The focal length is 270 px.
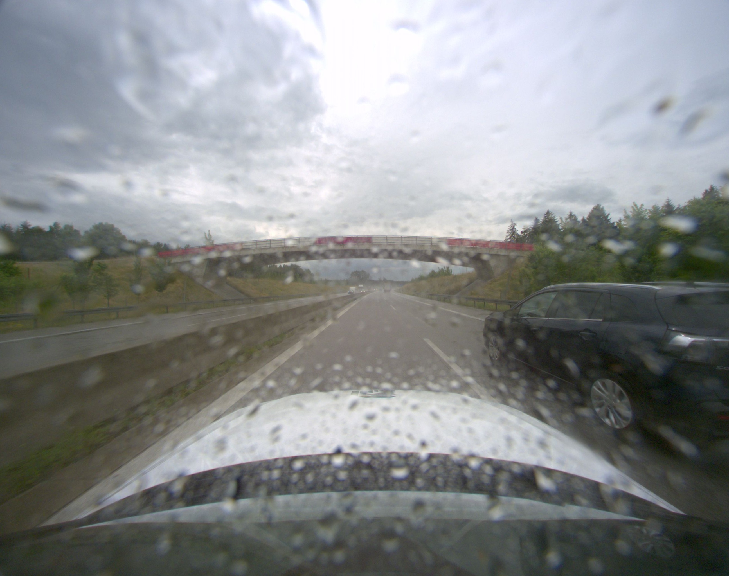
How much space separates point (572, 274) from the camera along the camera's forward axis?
54.8 ft

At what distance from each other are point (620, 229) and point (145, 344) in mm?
17943

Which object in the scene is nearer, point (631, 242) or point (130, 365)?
point (130, 365)

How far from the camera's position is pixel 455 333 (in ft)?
29.8

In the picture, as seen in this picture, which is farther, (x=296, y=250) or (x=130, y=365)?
(x=296, y=250)

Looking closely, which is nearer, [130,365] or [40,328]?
[130,365]

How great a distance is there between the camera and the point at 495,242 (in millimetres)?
36295

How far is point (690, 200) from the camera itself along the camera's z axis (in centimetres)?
1035

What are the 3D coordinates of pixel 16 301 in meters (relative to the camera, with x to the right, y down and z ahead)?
(-27.00, 1.11, 20.86)

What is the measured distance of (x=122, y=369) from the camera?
3.57 m

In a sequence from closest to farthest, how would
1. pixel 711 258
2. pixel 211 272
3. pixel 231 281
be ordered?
pixel 711 258, pixel 211 272, pixel 231 281

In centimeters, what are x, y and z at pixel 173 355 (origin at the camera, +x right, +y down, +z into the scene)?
(-325, 113, 452)

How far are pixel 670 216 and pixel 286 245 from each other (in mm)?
34983

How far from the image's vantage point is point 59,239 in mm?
29721

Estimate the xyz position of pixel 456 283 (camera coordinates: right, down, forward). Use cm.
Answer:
(1467, -40, 4589)

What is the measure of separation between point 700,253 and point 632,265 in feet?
9.61

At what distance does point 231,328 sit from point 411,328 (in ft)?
20.5

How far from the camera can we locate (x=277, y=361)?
19.4 ft

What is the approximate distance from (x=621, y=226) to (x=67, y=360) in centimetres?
1836

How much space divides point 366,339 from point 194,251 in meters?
38.5

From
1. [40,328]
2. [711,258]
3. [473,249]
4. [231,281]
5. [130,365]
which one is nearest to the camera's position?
[130,365]

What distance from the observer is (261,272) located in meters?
54.6

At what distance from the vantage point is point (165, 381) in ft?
13.6
